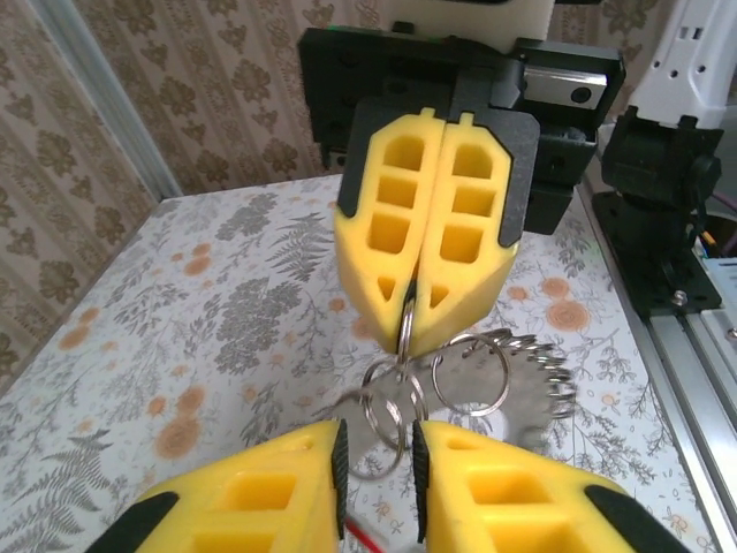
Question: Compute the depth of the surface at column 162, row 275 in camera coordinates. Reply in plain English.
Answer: The depth is 652 mm.

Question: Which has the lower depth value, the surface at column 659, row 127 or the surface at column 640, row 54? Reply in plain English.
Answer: The surface at column 659, row 127 is nearer the lens.

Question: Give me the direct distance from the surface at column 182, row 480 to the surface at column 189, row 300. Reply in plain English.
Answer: Estimated: 569 mm.

